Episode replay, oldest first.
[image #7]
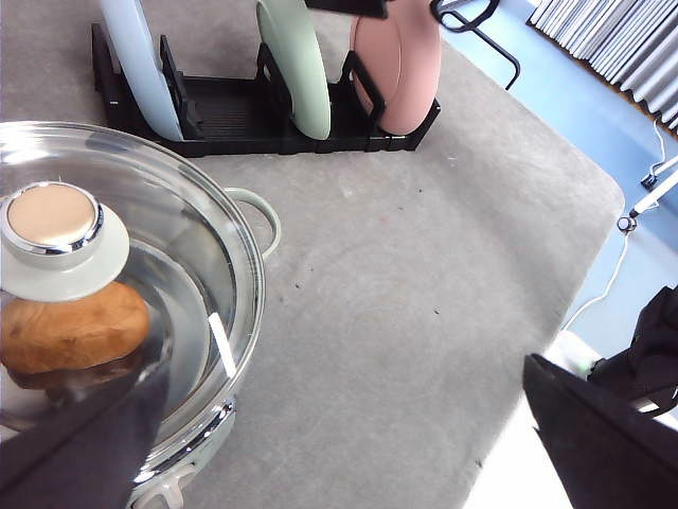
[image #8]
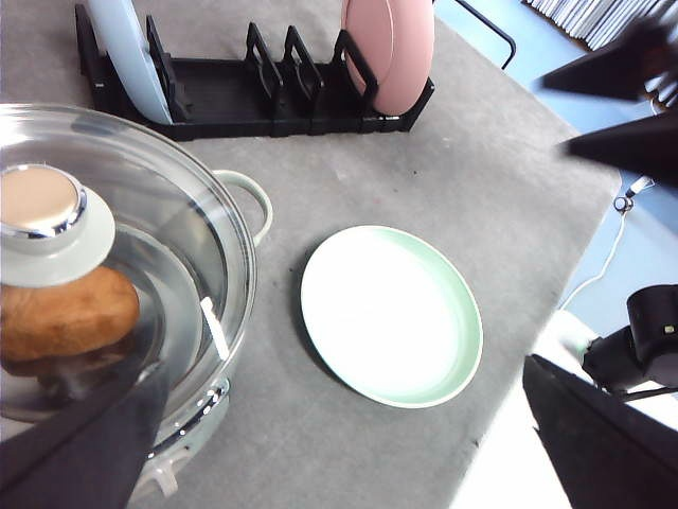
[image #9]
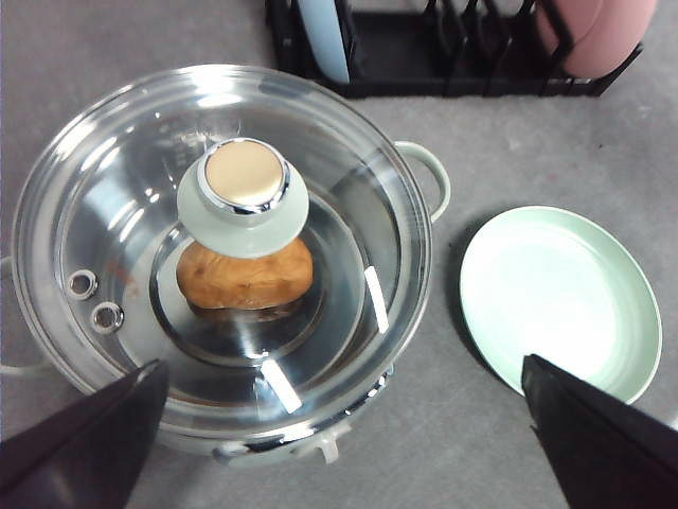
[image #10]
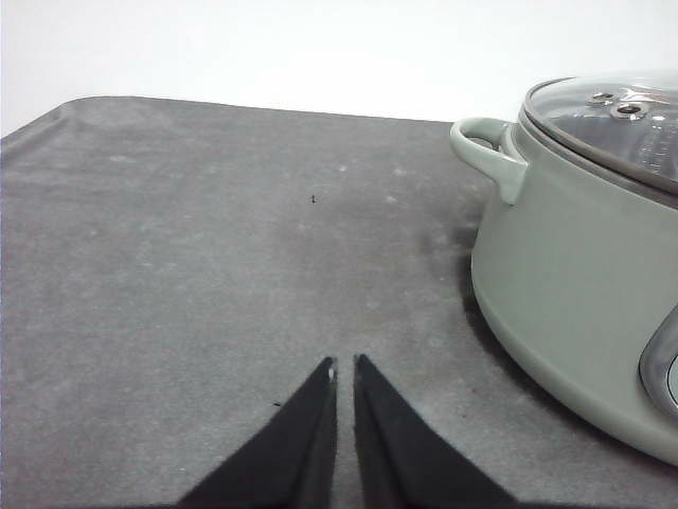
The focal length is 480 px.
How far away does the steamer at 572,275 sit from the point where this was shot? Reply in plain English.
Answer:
In this image, the depth of the steamer at 572,275 is roughly 0.231m.
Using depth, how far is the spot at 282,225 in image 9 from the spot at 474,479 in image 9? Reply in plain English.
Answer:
The straight-line distance between the spot at 282,225 in image 9 and the spot at 474,479 in image 9 is 0.279m.
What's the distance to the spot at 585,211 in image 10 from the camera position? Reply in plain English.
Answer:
The spot at 585,211 in image 10 is at a depth of 0.220m.
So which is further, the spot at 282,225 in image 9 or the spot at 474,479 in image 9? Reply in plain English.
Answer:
Of the pair the spot at 282,225 in image 9 and the spot at 474,479 in image 9, the one farther out is the spot at 474,479 in image 9.
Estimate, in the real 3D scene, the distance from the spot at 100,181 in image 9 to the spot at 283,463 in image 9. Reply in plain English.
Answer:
Going straight from the spot at 100,181 in image 9 to the spot at 283,463 in image 9 covers 0.243m.
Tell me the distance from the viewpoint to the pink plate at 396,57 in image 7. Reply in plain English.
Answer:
The range from the camera to the pink plate at 396,57 in image 7 is 0.562m.
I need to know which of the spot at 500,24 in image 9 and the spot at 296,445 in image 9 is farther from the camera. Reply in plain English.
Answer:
Of the spot at 500,24 in image 9 and the spot at 296,445 in image 9, the one with the larger depth is the spot at 500,24 in image 9.
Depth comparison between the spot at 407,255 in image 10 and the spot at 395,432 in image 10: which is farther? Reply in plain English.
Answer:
Depth comparison of the spot at 407,255 in image 10 and the spot at 395,432 in image 10: the farther is the spot at 407,255 in image 10.
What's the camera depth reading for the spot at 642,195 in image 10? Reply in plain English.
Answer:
The distance from the camera to the spot at 642,195 in image 10 is 0.197m.
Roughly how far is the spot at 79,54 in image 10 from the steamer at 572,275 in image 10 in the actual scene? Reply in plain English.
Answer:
A string stretched from the spot at 79,54 in image 10 to the steamer at 572,275 in image 10 would measure 0.708m.
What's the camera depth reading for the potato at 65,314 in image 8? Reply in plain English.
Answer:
The range from the camera to the potato at 65,314 in image 8 is 0.306m.
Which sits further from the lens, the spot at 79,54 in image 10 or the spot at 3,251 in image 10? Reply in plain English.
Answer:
Between the spot at 3,251 in image 10 and the spot at 79,54 in image 10, the object deeper in the scene is the spot at 79,54 in image 10.
